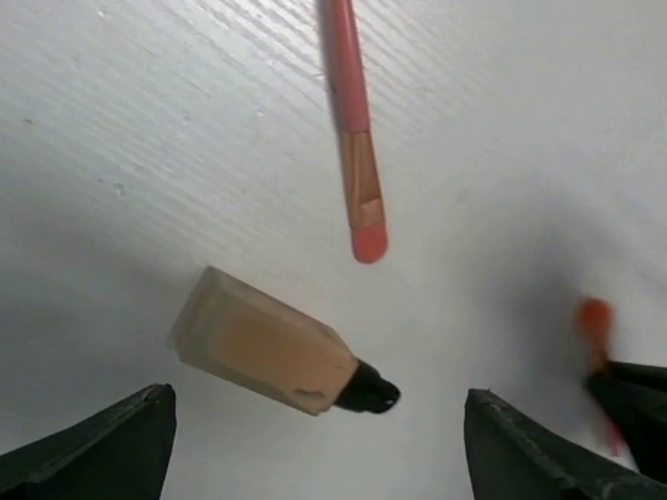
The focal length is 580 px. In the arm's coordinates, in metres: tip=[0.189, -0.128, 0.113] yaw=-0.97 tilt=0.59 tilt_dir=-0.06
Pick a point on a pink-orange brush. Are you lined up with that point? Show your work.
Pink-orange brush: pixel (359, 167)
Going straight down, the gripper lands at: (243, 297)
Gap right in the picture ≈ 0.052 m
Gap up in the picture ≈ 0.043 m
Picture right, in the arm's axes = (cos(yaw), sin(yaw)) = (cos(-0.97), sin(-0.97)) = (0.565, -0.825)
Picture up, in the arm's axes = (-sin(yaw), cos(yaw)) = (0.825, 0.565)
Move = gap right × picture right + gap up × picture up = 0.052 × (0.565, -0.825) + 0.043 × (0.825, 0.565) = (0.065, -0.019) m
Goal = tip + move = (0.189, -0.128) + (0.065, -0.019) = (0.254, -0.147) m
Length of the move = √(0.065² + (-0.019)²) = 0.068 m
Lined up (within 0.02 m)? 0.068 ≥ 0.02, so no
